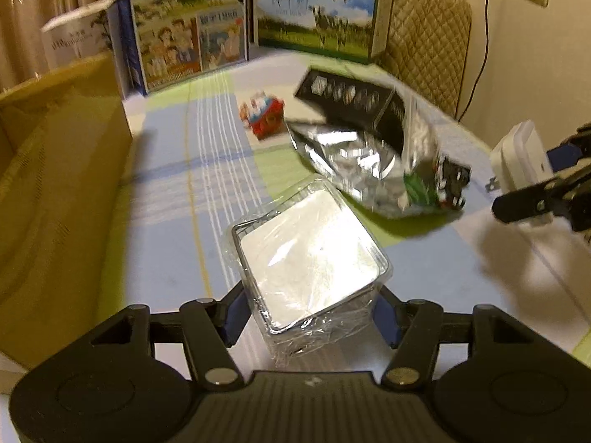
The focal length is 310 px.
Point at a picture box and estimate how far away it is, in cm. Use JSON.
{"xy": [188, 40], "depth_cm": 45.2}
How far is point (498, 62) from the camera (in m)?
0.746
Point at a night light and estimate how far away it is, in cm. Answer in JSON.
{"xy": [522, 166], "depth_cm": 15.7}
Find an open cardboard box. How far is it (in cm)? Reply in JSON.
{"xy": [51, 182], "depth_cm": 15.4}
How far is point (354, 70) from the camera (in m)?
0.556
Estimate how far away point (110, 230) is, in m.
0.256
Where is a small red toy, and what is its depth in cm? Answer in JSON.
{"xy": [264, 115], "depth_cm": 34.9}
